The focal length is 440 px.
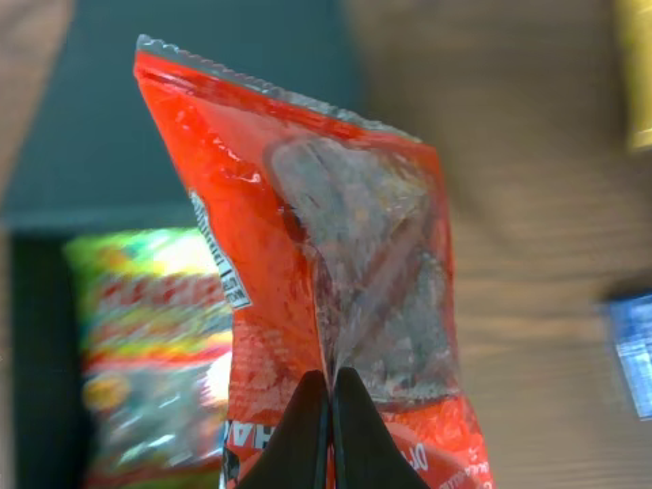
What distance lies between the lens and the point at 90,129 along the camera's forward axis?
258 mm

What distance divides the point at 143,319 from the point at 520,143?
0.934 ft

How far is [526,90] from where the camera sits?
31.3 centimetres

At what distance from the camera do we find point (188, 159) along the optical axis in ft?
0.352

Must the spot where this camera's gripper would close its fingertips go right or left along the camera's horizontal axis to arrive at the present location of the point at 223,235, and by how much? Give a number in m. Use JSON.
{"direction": "left", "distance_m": 0.024}

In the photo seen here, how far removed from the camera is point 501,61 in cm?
31.4

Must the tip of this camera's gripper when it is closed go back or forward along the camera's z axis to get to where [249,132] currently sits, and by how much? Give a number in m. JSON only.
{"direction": "forward", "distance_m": 0.019}

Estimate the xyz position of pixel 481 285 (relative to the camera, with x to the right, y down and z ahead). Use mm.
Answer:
(107, 29, 305)

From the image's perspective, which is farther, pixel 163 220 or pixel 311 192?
pixel 163 220

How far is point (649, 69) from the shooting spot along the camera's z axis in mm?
293

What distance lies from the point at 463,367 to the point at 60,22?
38.2cm

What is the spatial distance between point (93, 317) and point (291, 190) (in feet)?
0.769

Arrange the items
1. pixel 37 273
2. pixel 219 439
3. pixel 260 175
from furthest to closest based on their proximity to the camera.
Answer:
pixel 219 439
pixel 37 273
pixel 260 175

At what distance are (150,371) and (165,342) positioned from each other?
0.021 m

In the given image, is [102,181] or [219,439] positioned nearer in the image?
[102,181]

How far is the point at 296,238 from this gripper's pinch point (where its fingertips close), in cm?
4.0

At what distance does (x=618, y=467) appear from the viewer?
11.62 inches

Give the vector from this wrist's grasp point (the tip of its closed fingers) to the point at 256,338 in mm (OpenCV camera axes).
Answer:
(-16, -11, 13)

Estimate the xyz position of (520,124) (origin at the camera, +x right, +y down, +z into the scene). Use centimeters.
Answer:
(13.8, -8.5, 31.1)

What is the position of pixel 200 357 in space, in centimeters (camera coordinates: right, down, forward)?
(-8.0, 7.3, 28.1)

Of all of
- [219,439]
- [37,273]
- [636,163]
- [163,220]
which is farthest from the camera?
[636,163]

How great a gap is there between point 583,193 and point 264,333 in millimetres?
285

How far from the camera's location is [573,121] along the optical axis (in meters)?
0.311

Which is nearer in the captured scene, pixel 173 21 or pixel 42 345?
pixel 42 345

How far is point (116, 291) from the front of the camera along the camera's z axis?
0.953ft

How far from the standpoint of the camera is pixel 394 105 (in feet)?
1.028

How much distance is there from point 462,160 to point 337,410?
26.9cm
